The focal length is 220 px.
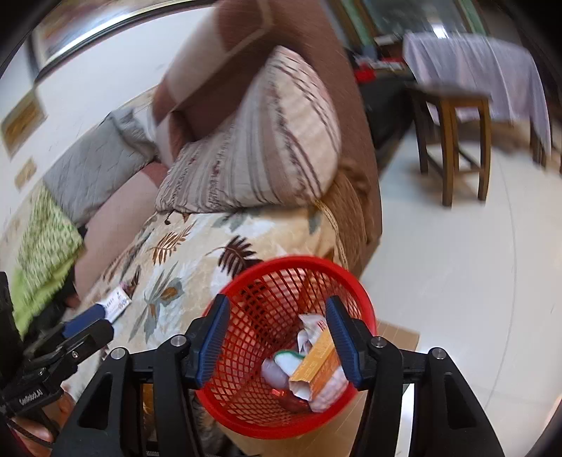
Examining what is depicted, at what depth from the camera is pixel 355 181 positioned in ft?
1.318

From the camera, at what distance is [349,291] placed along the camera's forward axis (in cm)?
20.8

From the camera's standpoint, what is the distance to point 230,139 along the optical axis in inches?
18.28

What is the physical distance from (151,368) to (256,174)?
1.070 ft

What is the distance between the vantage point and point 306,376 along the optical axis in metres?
0.180

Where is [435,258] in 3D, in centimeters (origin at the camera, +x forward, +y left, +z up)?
(59.6, -54.5, -5.2)

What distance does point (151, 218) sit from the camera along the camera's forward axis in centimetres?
78.3

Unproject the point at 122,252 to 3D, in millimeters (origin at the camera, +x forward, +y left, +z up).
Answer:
(736, 649, -36)

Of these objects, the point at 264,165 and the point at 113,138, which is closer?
the point at 264,165

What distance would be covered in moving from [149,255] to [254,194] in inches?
14.37

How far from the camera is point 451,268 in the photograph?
542mm

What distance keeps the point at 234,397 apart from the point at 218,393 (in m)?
0.026

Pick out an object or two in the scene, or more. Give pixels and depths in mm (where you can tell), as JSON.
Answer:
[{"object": "orange carton", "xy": [318, 362], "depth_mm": 191}, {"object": "red mesh basket", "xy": [246, 316]}, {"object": "green cloth", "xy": [46, 246]}]

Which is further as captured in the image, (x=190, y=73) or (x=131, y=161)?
(x=131, y=161)

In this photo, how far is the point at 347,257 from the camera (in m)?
0.423

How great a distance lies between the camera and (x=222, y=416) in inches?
5.93

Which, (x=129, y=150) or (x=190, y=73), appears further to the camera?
(x=129, y=150)

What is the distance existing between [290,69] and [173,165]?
0.692 m
